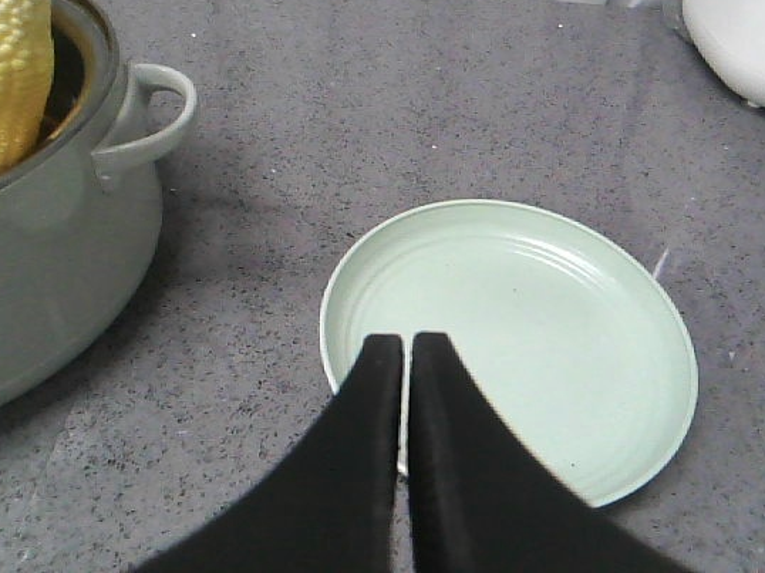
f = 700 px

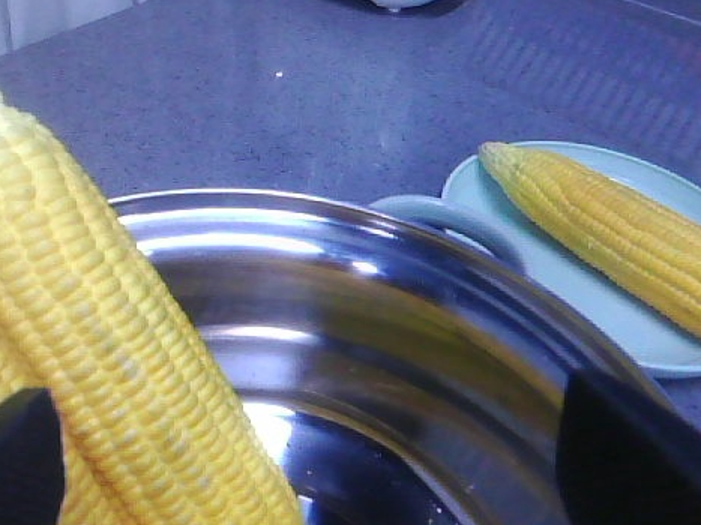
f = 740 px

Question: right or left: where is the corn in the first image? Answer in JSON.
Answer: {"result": "left"}

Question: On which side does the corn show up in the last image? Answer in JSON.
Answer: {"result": "right"}

